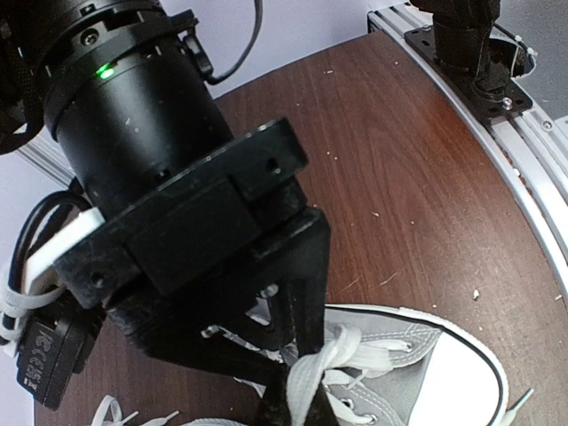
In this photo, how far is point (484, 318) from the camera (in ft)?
0.57

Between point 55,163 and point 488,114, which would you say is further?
point 55,163

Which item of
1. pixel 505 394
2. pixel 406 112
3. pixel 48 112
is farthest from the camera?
pixel 406 112

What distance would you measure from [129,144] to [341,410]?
0.16 meters

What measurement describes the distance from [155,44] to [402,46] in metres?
0.38

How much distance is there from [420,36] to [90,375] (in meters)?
0.61

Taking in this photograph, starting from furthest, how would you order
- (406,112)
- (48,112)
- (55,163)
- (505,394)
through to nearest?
(55,163) → (406,112) → (505,394) → (48,112)

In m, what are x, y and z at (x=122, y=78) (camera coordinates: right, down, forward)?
(-0.046, -0.039, 0.067)

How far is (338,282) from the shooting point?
233mm

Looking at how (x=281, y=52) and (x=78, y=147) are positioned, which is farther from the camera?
(x=281, y=52)

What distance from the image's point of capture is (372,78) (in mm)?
329

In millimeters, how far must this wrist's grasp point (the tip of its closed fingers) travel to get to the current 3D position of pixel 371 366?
74

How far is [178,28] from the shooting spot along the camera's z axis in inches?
3.22

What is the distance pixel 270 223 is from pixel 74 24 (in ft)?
0.28

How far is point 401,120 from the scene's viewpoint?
283mm

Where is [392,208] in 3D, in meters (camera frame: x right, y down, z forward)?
(0.086, -0.012, 0.244)

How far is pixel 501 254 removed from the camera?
18.9cm

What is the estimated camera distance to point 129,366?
0.27m

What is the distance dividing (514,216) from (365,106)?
7.70 inches

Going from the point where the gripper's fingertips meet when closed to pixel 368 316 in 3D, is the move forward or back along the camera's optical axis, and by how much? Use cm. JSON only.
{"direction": "forward", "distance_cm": 8.8}

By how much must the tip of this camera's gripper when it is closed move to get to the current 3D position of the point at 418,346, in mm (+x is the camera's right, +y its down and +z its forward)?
(72, 18, 58)

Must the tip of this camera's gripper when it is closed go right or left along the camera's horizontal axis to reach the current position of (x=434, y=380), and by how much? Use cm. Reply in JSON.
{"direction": "right", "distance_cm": 7.8}

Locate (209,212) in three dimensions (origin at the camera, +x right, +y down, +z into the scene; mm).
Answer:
(-17, -2, 61)

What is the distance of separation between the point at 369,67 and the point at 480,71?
14.3 cm

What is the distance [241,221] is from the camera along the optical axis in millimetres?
64

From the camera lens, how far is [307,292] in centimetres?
9.4

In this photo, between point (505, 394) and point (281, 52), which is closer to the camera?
point (505, 394)
